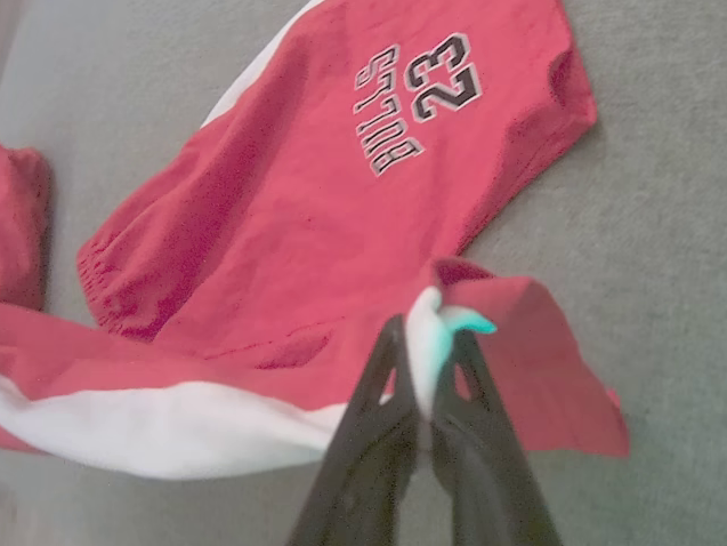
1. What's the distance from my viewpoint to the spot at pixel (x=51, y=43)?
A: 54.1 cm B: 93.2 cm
A
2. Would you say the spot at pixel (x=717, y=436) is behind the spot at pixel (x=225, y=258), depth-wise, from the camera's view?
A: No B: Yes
A
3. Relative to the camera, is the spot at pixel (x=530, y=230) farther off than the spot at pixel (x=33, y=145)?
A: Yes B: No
B
